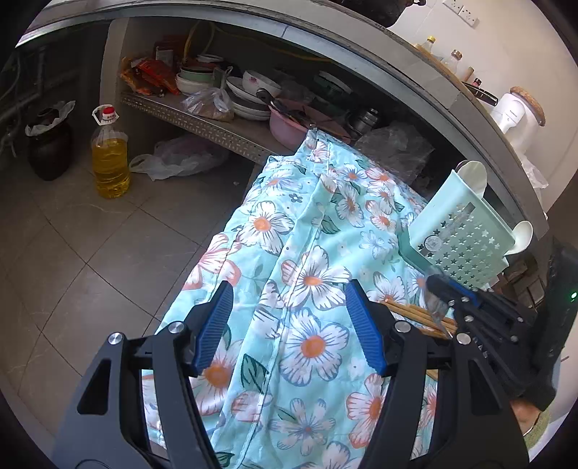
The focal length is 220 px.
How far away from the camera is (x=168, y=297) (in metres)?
0.56

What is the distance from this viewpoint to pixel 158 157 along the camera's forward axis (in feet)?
2.67

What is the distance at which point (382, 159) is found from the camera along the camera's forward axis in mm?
603

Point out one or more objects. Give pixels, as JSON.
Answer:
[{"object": "clear plastic spoon", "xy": [435, 305]}]

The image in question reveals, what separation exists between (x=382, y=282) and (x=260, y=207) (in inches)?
6.39

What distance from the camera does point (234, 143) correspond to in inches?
23.15

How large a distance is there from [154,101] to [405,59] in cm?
71.8

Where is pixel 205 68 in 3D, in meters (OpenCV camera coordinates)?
(-0.307, -0.580, 0.600)

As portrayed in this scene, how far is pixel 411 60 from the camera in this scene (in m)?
0.28

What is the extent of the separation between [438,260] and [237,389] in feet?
0.97

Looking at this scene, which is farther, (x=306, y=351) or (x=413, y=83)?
(x=413, y=83)

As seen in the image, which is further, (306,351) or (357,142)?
(357,142)

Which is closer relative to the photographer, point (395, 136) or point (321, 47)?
point (321, 47)

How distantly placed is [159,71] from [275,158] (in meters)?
0.68

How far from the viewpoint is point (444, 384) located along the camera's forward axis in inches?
2.04

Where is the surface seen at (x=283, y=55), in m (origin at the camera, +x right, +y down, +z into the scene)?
(-0.027, -0.713, 0.700)

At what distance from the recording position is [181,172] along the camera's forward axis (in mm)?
829

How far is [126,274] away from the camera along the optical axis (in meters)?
0.53
